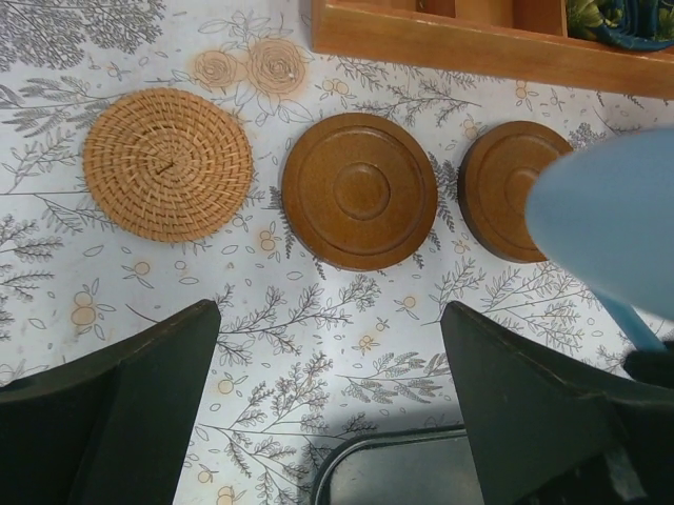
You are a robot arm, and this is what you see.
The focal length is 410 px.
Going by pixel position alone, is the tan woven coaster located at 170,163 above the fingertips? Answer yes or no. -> Yes.
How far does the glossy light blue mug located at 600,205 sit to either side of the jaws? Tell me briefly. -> 11.6 centimeters to the right or so.
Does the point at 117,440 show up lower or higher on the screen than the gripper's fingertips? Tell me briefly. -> The point at 117,440 is lower in the picture.
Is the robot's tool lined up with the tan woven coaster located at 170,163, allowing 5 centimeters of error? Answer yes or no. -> no
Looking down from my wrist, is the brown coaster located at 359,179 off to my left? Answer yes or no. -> no
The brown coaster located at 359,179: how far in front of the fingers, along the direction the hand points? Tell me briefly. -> Still 14.1 centimeters.
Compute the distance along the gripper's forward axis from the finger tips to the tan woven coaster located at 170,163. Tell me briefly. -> 12.6 centimeters ahead.
